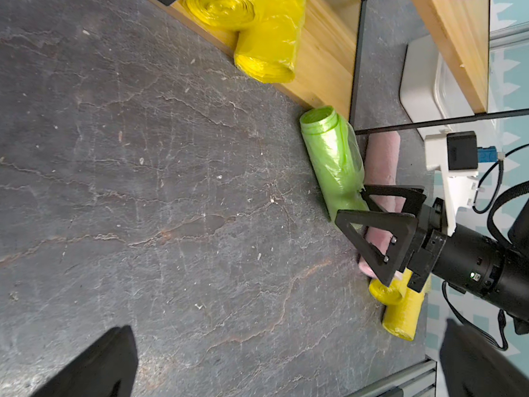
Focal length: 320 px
The vertical direction in the image that takes the gripper toward the yellow roll at 268,41 is up.
Direction to move the gripper sideways, toward the green roll at 328,134: right.
Horizontal side of the fingertips where the yellow roll at 268,41 appears: left
